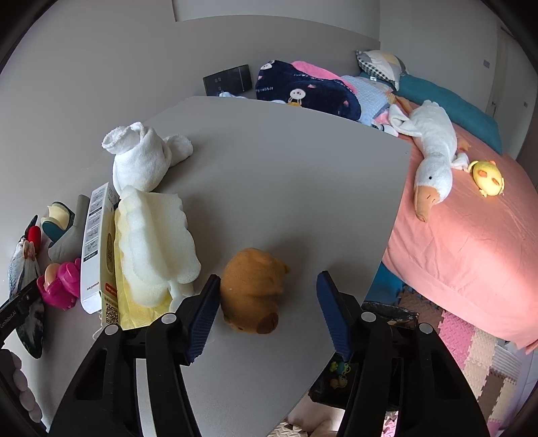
(1) Is the brown toy located at (252, 289) thinner than 5 cm across? Return a boolean.
Solution: True
(2) Please say whether the grey worktop located at (286, 175) appears left or right of the white goose toy located at (432, 158) in the photo.
Solution: Left.
(3) Which side of the image would the brown toy located at (252, 289) move toward on its way to the white goose toy located at (432, 158), the left or the right?
Solution: Right.
(4) Suppose the brown toy located at (252, 289) doesn't move. Would the grey worktop located at (286, 175) have to travel farther from the camera or closer to the camera to reach it?
Solution: Closer.
